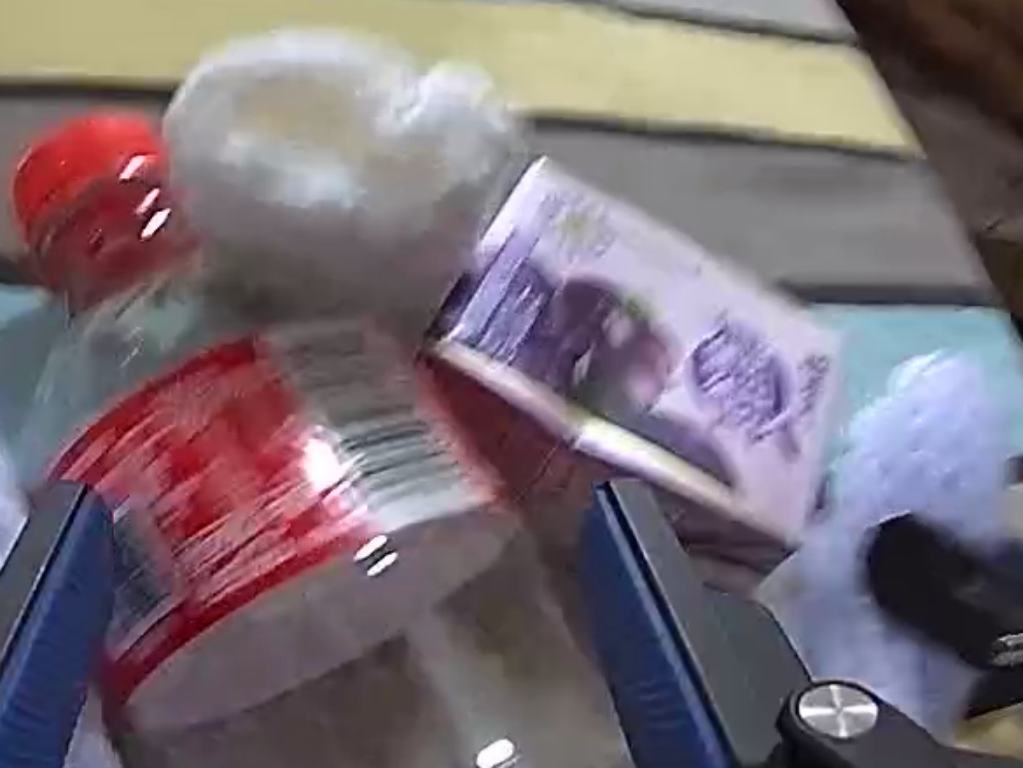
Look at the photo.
### Is the white tissue wad less than 22 millimetres in width?
1: No
2: Yes
1

### right or left: to end up in the horizontal centre of the frame, which way does the white tissue wad move?
1: right
2: left
1

